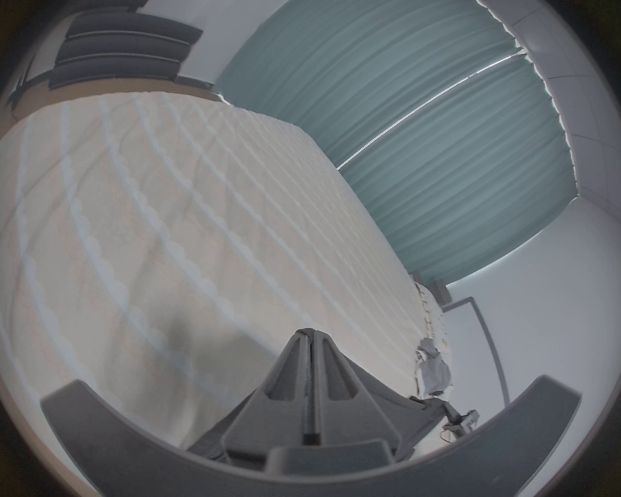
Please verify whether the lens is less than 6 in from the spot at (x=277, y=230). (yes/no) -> No
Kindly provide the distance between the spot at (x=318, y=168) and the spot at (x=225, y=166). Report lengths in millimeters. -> I'd say 563 mm.
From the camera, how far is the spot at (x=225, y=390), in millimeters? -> Estimated at 131 mm.
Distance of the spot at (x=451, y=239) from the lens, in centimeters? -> Approximately 131.8 cm.
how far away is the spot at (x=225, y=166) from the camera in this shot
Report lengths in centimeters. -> Close to 28.9 cm.
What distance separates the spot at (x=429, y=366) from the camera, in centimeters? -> It's 50.7 cm away.
